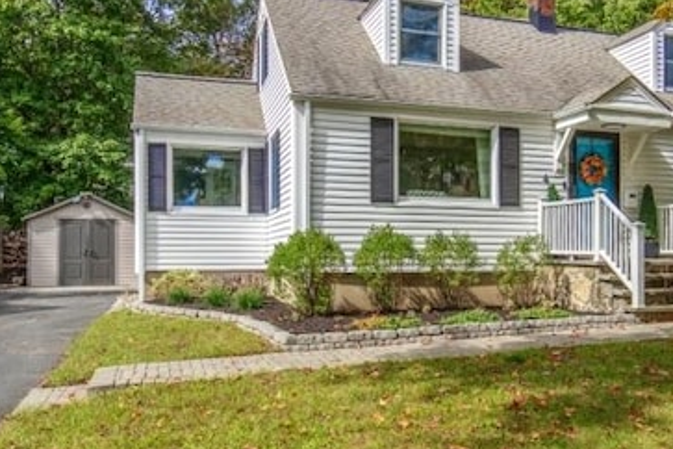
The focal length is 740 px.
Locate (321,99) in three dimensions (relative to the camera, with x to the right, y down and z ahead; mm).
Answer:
(-224, -2000, 11750)

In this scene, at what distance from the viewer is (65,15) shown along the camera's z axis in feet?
82.4

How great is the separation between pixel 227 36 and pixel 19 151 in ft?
35.0

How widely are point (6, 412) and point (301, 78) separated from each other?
674 centimetres

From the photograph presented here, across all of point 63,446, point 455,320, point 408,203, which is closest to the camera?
point 63,446

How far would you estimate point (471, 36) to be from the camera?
14742mm

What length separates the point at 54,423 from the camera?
623 cm

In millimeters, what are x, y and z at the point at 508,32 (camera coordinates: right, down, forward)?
(3697, -4123, 15242)

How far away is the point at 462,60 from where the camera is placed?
1375cm

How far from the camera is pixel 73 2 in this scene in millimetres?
25853

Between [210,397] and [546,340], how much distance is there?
4361 mm

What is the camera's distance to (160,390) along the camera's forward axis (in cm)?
708

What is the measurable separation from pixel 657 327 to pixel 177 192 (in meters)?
9.18

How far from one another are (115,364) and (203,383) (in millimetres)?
1576

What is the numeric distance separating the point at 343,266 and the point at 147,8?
20.7m

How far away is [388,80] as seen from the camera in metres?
12.6

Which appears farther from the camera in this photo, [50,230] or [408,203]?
[50,230]

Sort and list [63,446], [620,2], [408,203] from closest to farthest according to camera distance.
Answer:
[63,446] < [408,203] < [620,2]

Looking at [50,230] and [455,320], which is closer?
[455,320]

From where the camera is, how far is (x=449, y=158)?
12665mm

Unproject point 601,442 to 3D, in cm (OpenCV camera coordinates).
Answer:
(185, 151, 508)

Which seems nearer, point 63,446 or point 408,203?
point 63,446

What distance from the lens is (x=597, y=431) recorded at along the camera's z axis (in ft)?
17.4
